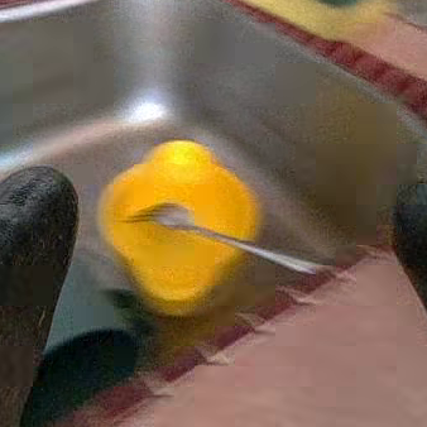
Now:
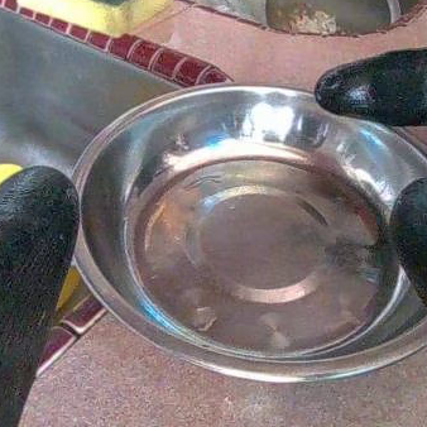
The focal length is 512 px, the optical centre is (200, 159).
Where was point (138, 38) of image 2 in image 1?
[350, 45]
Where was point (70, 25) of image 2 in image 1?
[283, 24]
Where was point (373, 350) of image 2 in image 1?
out of view
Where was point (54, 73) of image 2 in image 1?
[251, 67]
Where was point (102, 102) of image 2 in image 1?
[295, 103]
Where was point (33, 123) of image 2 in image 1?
[212, 111]
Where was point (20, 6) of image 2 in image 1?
out of view
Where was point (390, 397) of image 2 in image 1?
out of view
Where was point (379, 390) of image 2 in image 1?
out of view
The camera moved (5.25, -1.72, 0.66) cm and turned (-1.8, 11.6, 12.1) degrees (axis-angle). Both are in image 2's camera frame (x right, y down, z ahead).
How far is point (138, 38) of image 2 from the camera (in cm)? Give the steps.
In image 1: (350, 45)
Lens distortion: small
With the camera's turn undone = (350, 45) rotated by (1.8, -11.6, -12.1) degrees = (216, 15)
Parallax in x = 216 - 138 = 78 px
Pixels from centre = 216 - 200 = 16 px
Depth = (focal length * move right - pixels from centre * move ahead) / parallax = (512 * 5.25 - 16 * 0.66) / 78 = (2688 - 10.56) / 78 = 2677.44 / 78 = 34.3 cm
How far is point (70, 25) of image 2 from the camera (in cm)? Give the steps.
In image 1: (283, 24)
Lens distortion: small
With the camera's turn undone = (283, 24) rotated by (1.8, -11.6, -12.1) degrees = (148, 4)
Parallax in x = 148 - 70 = 78 px
Pixels from centre = 148 - 200 = -52 px
Depth = (focal length * move right - pixels from centre * move ahead) / parallax = (512 * 5.25 - (-52) * 0.66) / 78 = (2688 - (-34.32)) / 78 = 2722.32 / 78 = 34.9 cm
